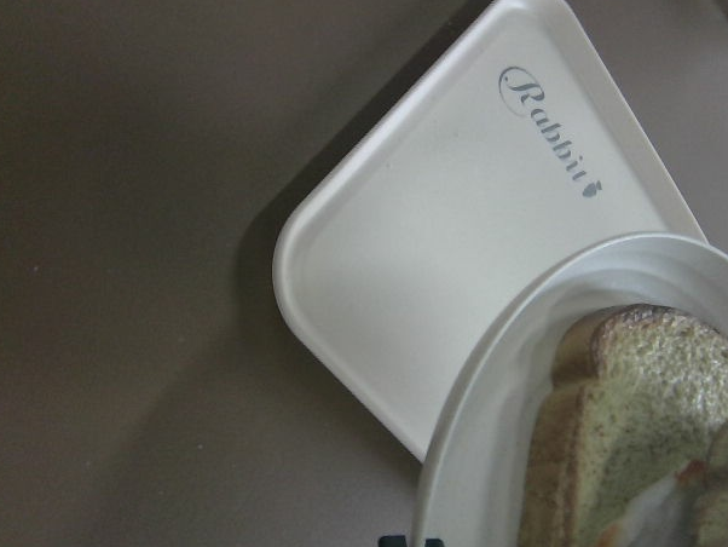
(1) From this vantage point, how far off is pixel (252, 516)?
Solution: Close to 0.217 m.
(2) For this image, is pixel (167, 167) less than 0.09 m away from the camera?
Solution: No.
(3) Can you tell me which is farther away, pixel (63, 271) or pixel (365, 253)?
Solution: Pixel (365, 253) is deeper.
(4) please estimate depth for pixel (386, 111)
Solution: Approximately 0.268 m.
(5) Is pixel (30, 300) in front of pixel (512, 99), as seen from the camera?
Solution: Yes.
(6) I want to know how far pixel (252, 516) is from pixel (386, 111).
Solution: It comes to 0.185 m.
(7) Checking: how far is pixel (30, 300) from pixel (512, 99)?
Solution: Estimated: 0.253 m.
